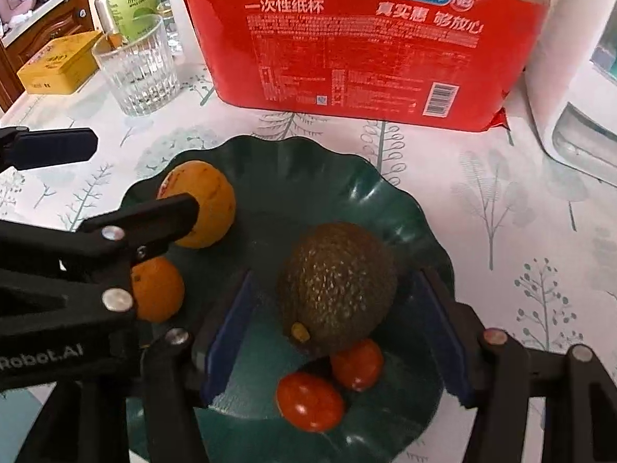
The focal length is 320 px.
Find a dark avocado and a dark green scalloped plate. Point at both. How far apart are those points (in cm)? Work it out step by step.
Dark avocado: pixel (337, 281), depth ≈ 13.6 cm
Dark green scalloped plate: pixel (294, 185), depth ≈ 22.4 cm
Difference in the image plane ≈ 5.3 cm
Depth difference = 22.4 - 13.6 = 8.8 cm
Total distance = √(difference in the image plane² + depth difference²) = √(5.3² + 8.8²) = 10.3 cm
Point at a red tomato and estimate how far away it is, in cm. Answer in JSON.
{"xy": [311, 404], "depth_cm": 12.8}
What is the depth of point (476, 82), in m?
0.226
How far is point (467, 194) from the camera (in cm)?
24.1
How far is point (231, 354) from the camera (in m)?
0.083
